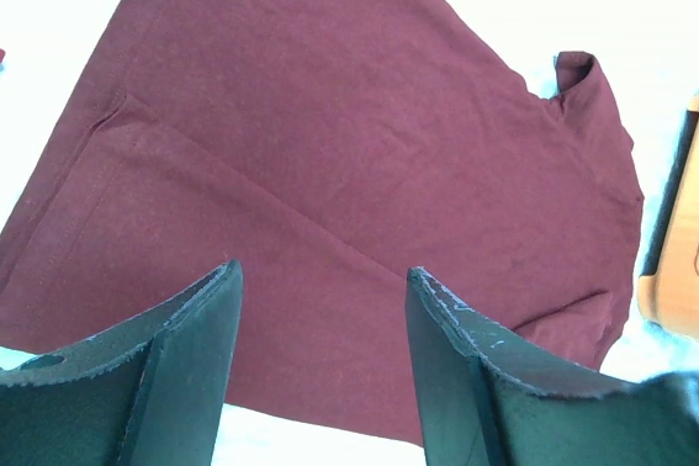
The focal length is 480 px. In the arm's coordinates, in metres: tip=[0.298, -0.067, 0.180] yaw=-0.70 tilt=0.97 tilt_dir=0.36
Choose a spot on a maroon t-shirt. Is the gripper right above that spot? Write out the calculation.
Maroon t-shirt: at (321, 128)
Spot straight below the gripper: (172, 229)
Offset right in the image: about 0.101 m
Offset up in the image: about 0.066 m
Image right, in the arm's axes = (cos(yaw), sin(yaw)) = (cos(-0.70), sin(-0.70)) = (0.765, -0.644)
Image up, in the arm's axes = (-sin(yaw), cos(yaw)) = (0.644, 0.765)
Move = offset right * image right + offset up * image up = 0.101 * (0.765, -0.644) + 0.066 * (0.644, 0.765) = (0.120, -0.015) m
Target = tip + move = (0.298, -0.067) + (0.120, -0.015) = (0.418, -0.082) m
Distance to move = sqrt(0.120^2 + (-0.015)^2) = 0.121 m
Lined up (within 0.02 m)? 0.121 >= 0.02, so no
